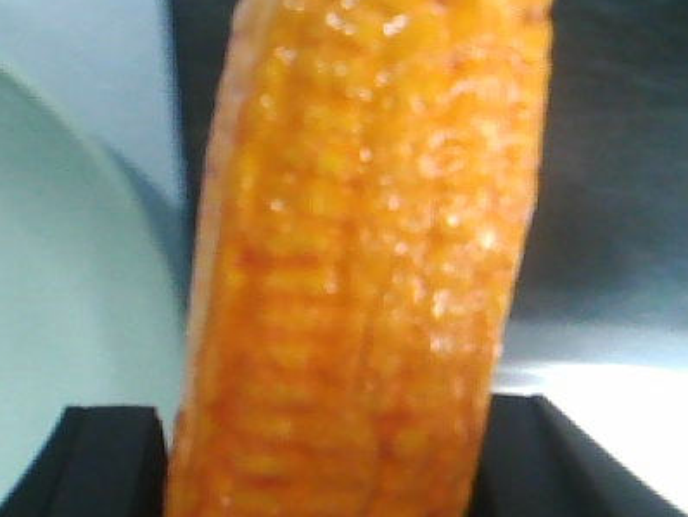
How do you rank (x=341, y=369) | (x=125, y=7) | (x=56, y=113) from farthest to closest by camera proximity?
(x=125, y=7) > (x=56, y=113) > (x=341, y=369)

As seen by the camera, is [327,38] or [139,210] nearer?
[327,38]

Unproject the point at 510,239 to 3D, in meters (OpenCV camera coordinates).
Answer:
(0.017, -0.002, 0.086)

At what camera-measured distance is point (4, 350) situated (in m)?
0.227

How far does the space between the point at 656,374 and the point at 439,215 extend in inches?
4.52

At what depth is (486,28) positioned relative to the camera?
0.083 meters

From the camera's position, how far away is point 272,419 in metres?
0.078

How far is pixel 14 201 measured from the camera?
220 mm

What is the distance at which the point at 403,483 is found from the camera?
82mm

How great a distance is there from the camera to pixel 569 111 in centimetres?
17.4

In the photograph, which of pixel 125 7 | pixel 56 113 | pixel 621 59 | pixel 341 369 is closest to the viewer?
pixel 341 369

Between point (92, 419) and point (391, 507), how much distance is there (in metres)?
0.035

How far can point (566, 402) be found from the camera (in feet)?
0.595

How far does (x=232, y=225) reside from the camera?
8.0 cm

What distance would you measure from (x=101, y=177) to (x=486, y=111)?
0.442ft

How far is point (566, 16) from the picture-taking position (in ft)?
0.565

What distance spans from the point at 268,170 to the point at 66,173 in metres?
0.148

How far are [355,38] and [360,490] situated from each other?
0.138ft

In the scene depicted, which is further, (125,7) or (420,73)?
(125,7)

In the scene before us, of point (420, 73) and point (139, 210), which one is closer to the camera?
point (420, 73)

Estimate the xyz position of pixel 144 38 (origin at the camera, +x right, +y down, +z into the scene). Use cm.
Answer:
(-5.3, -5.8, 22.0)

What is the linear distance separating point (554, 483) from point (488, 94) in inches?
1.55

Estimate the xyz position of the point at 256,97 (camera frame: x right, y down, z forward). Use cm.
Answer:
(-0.8, -1.5, 8.1)
